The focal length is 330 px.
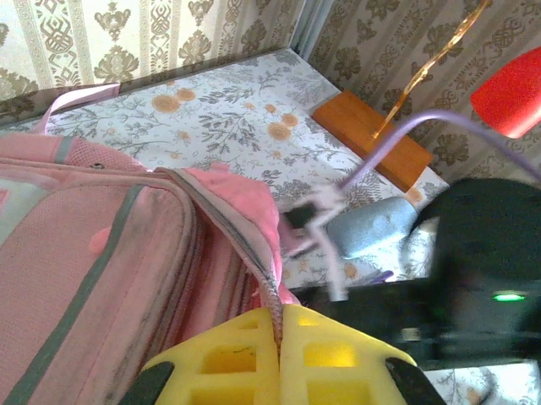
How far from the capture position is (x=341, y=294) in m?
0.21

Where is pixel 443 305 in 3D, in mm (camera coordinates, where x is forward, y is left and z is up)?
(164, -85, -51)

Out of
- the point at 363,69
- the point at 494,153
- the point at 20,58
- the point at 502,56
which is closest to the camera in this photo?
the point at 20,58

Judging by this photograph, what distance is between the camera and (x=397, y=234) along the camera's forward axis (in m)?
0.46

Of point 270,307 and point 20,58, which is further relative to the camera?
point 20,58

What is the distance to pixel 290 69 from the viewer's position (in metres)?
0.66

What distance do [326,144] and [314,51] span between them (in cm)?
31.4

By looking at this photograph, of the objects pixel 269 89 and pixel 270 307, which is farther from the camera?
pixel 269 89

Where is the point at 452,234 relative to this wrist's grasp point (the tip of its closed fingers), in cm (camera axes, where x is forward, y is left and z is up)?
(5.3, -7.9, 2.0)

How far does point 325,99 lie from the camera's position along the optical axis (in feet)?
2.09

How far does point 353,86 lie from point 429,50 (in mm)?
173

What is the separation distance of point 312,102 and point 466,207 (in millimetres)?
504

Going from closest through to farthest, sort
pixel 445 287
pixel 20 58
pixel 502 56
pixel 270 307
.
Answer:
pixel 270 307, pixel 445 287, pixel 20 58, pixel 502 56

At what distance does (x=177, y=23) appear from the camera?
1.616 feet

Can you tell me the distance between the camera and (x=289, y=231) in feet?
0.71

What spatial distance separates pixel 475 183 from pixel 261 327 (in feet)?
0.45

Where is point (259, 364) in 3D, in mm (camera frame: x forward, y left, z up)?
(63, 3, -31)

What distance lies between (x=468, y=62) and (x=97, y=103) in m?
0.60

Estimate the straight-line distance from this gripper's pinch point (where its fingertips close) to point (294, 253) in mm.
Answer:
129

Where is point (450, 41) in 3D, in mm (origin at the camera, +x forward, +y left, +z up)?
(459, -249, 228)

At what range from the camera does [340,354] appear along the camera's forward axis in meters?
0.07

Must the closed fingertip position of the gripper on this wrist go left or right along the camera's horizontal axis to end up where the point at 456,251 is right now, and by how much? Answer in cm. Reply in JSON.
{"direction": "right", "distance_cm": 7.7}

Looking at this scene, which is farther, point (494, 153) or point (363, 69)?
point (363, 69)

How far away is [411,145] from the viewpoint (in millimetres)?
611

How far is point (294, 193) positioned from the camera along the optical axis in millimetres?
478

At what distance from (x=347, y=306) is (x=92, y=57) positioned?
0.45 metres

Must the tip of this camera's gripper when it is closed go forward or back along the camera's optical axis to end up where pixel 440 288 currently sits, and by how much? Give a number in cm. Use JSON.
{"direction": "forward", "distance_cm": 6.4}
